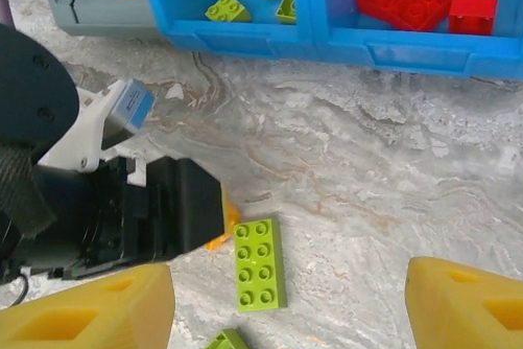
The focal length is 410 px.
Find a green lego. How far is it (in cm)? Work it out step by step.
Position in the image: (260, 273)
Edge pixels: (256, 222), (263, 310)
Size in the image = sqrt((263 - 256)**2 + (310 - 222)**2) = 88 px
Actual size ~ 6.1 cm
Distance = focal length * actual size / size in the image = 410 * 6.1 / 88 = 28.4 cm
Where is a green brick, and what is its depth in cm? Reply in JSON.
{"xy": [228, 9], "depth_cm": 39.6}
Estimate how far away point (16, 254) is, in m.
0.203
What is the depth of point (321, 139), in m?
0.341
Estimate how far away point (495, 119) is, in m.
0.300
